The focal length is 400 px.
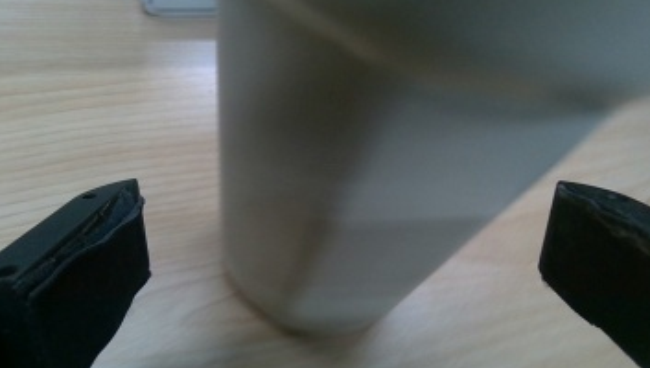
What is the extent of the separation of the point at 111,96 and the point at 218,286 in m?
0.110

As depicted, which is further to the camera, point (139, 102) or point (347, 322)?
point (139, 102)

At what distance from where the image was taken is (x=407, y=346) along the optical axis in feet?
0.461

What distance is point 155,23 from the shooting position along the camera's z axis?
229 millimetres

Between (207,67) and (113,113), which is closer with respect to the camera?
(113,113)

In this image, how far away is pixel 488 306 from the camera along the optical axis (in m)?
0.160

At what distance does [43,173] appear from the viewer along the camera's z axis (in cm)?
14.9

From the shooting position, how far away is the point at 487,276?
0.169 meters

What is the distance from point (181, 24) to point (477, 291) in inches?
8.40

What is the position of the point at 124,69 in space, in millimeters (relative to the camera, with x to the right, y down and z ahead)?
(-103, -59, 197)

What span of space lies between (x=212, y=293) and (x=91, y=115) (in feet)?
0.339

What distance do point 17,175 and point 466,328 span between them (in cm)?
18.1

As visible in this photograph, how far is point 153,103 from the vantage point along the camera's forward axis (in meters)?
0.187

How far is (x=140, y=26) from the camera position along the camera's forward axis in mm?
223

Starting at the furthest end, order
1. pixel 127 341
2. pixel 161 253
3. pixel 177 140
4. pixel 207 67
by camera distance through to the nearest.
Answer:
pixel 207 67 > pixel 177 140 > pixel 161 253 > pixel 127 341

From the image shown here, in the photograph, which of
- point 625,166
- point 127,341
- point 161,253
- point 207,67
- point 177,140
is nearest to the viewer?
point 127,341

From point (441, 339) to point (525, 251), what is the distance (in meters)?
0.067

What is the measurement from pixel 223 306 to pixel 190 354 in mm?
18

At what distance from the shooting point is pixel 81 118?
0.559ft

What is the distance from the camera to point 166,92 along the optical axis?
19.4 cm

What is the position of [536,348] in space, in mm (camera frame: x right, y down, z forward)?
(79, 62, 153)

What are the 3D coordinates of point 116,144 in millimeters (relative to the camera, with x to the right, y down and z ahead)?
(-90, -17, 166)

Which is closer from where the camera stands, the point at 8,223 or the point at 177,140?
the point at 8,223
